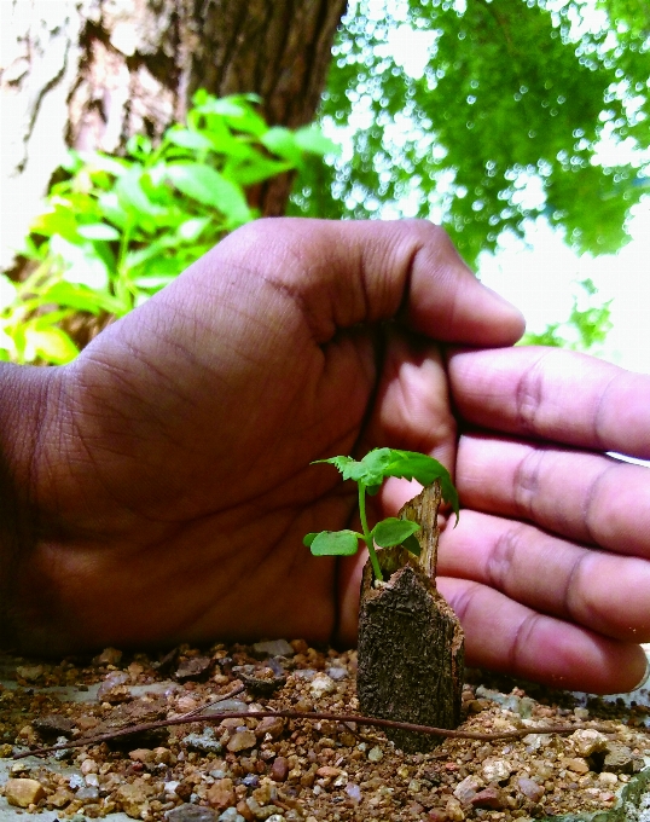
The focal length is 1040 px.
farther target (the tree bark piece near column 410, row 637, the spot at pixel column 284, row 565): spot at pixel column 284, row 565
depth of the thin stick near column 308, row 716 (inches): 8.9
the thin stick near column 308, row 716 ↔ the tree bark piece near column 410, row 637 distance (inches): 1.1
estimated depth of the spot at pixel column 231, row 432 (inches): 11.5
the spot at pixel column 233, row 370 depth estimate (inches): 11.3
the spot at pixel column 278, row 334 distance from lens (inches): 11.4
